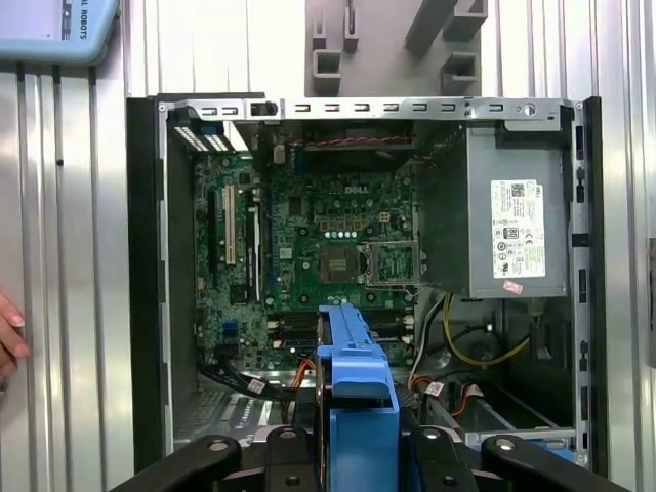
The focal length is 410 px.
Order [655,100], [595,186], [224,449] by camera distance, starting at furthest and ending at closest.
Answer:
1. [655,100]
2. [595,186]
3. [224,449]

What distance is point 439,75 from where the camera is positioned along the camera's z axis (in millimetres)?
475

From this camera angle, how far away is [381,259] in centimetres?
45.9

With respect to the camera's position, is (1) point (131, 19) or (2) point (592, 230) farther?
(1) point (131, 19)

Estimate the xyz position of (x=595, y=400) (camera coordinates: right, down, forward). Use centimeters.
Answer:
(21.0, 11.6, 31.3)

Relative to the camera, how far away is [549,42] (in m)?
0.487

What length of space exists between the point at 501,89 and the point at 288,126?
0.308 metres

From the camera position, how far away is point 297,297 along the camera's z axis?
0.456 meters

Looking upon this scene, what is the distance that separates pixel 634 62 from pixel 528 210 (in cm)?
33.9

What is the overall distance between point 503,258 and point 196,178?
1.069ft

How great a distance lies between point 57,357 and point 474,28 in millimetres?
607

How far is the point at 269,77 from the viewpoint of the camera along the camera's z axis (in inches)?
18.63

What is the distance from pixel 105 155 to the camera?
467mm

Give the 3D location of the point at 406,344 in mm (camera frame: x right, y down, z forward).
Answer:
(90, 105, 459)

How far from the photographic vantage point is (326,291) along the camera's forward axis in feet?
1.499

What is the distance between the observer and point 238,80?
472 mm

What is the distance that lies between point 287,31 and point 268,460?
1.597 ft

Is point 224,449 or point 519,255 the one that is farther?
point 519,255

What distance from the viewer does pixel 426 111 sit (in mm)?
306

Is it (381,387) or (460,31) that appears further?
(460,31)

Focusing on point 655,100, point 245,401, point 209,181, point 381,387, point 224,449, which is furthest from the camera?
point 655,100

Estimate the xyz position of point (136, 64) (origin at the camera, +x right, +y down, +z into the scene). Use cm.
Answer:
(-22.1, -21.9, 46.8)

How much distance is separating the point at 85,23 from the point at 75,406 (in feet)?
1.395
